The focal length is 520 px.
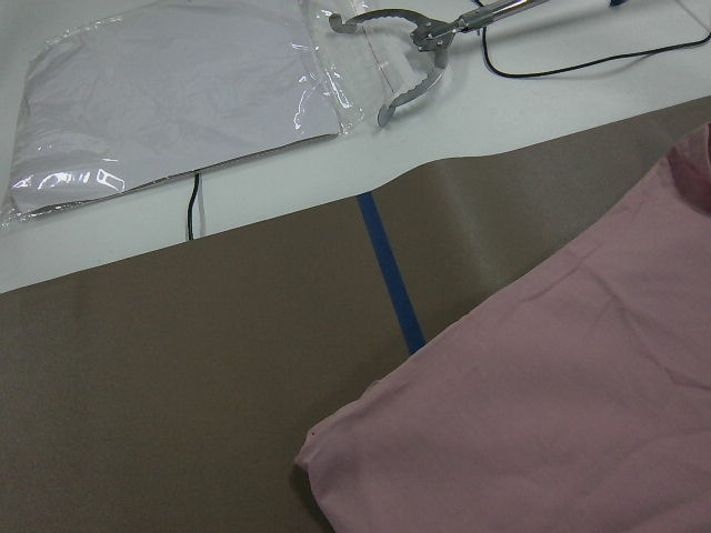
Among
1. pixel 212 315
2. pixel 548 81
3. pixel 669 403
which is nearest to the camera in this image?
pixel 669 403

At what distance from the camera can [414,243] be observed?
31.7 cm

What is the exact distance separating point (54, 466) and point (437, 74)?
46.2 cm

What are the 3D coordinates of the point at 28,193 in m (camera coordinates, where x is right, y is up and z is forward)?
(-0.330, 0.076, 0.518)

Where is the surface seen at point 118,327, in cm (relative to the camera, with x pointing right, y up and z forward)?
(-14.4, -3.5, 31.3)

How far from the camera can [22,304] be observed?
33.2 cm

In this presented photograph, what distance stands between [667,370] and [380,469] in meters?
0.153

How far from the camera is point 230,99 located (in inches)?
21.80

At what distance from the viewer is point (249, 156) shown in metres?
0.513

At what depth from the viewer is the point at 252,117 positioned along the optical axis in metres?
0.537

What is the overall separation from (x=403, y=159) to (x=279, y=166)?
0.121m

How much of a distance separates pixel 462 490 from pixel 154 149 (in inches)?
17.58

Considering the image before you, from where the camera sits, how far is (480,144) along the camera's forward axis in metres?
0.490

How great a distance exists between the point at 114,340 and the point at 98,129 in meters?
0.339

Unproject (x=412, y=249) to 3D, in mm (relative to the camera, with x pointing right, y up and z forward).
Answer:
(35, 12, 315)

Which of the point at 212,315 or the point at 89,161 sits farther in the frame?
the point at 89,161

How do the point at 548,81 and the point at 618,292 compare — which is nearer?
the point at 618,292

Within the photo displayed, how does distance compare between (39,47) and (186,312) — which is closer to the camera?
(186,312)

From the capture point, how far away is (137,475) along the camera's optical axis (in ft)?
0.874

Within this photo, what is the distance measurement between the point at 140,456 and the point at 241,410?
0.057m

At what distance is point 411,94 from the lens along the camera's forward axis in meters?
0.514

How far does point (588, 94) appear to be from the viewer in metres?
0.508

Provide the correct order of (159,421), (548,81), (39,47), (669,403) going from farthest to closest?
(39,47) > (548,81) > (159,421) > (669,403)
